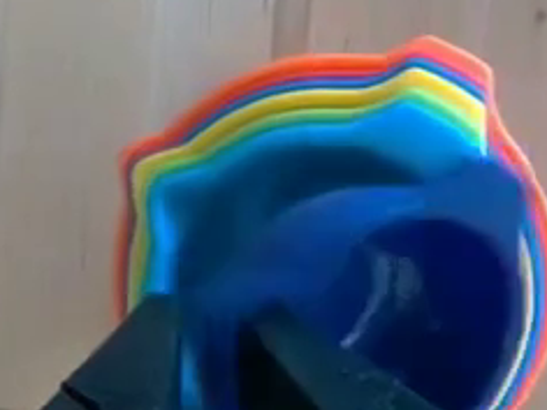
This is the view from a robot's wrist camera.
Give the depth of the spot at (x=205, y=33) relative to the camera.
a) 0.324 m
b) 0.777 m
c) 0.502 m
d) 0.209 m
d
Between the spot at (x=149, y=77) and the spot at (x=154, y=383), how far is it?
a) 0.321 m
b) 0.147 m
b
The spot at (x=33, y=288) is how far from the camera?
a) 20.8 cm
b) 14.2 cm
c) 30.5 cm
a
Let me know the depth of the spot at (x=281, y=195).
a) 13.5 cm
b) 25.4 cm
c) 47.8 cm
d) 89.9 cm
a
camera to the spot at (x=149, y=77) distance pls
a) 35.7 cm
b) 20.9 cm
b
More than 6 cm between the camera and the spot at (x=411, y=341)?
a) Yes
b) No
a
